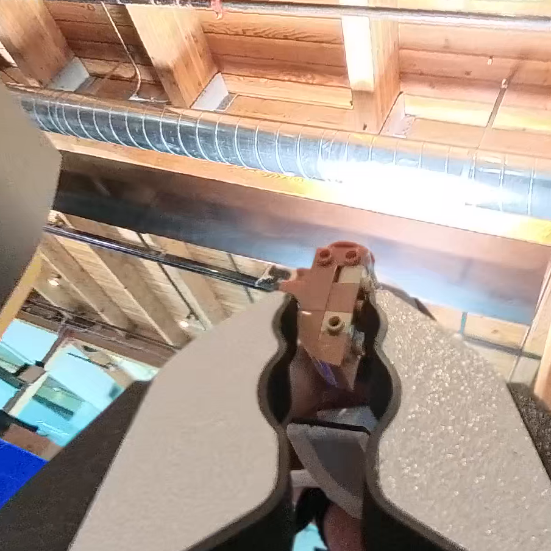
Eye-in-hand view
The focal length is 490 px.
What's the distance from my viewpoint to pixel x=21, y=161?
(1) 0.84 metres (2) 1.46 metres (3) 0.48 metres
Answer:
1
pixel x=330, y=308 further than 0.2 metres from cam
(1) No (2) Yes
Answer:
1
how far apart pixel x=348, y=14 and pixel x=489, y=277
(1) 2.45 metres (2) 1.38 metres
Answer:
2
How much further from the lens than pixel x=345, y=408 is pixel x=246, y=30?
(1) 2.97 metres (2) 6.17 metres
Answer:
1
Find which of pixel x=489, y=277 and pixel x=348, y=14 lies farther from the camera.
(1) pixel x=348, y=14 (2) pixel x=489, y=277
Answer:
2
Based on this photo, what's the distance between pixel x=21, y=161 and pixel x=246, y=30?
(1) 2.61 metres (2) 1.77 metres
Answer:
1
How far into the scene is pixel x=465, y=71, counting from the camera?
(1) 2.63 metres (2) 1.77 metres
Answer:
1
